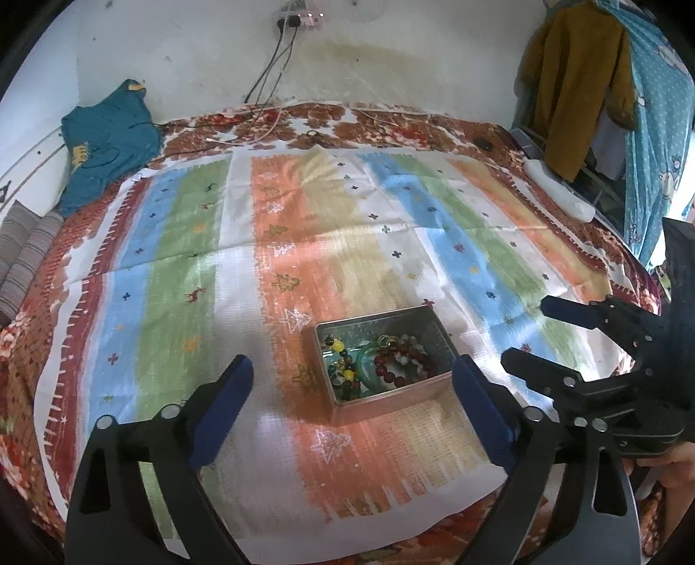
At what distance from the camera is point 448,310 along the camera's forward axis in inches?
14.77

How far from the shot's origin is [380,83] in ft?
2.876

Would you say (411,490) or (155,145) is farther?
(155,145)

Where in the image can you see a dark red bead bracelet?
(401,363)

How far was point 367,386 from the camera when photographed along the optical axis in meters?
0.288

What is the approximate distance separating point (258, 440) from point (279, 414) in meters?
0.038

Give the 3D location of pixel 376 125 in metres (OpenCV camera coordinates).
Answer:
(0.093, -0.607, 0.875)

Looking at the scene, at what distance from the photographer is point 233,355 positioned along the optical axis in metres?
0.285

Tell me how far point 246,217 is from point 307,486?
0.446 meters

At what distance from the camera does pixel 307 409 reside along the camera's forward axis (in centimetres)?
26.3

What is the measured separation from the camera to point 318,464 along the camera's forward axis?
219 mm

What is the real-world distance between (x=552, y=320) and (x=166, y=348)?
62.7 cm

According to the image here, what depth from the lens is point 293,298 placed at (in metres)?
0.364

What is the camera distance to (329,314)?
357mm

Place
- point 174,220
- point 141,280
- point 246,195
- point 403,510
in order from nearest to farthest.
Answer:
point 403,510, point 141,280, point 174,220, point 246,195

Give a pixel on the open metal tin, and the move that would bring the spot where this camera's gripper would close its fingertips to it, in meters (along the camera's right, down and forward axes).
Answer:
[386, 406], offset (0.034, 0.085, 0.117)

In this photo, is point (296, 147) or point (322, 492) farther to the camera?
point (296, 147)

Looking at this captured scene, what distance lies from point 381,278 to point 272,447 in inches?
11.27

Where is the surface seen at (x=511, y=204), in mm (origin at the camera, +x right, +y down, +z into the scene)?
(500, -259, 706)

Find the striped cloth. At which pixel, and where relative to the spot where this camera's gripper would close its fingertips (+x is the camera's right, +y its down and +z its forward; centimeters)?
(182, 270), offset (-26.5, -6.1, 22.6)

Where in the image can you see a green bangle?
(369, 360)
